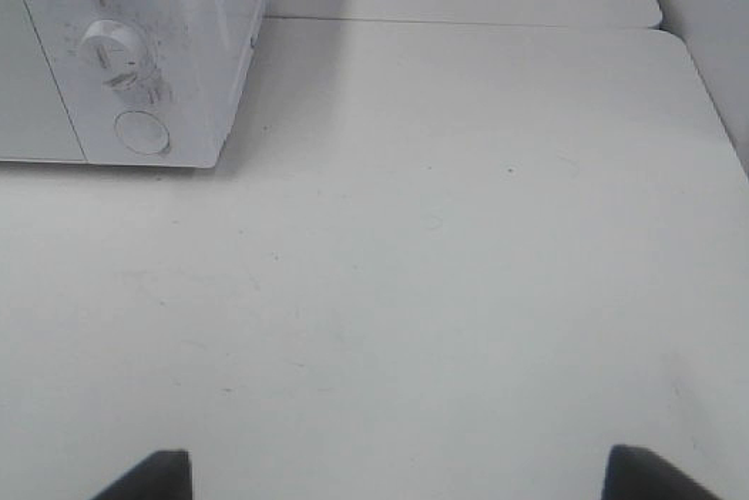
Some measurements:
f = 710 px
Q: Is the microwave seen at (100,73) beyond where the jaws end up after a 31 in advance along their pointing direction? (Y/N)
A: N
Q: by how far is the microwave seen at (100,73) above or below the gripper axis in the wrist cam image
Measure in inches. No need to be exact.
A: up by 2
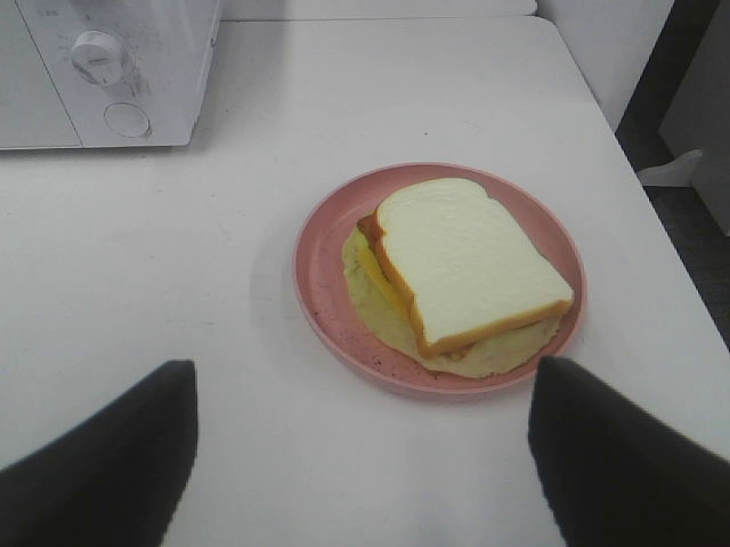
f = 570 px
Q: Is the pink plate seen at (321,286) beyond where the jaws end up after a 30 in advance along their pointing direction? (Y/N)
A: N
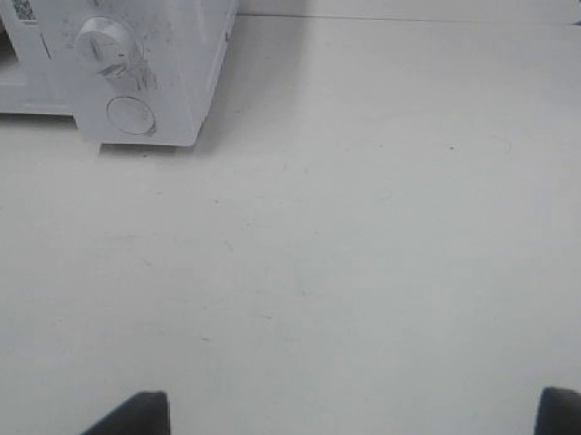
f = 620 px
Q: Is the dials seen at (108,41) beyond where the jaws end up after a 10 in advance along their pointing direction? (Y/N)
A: Y
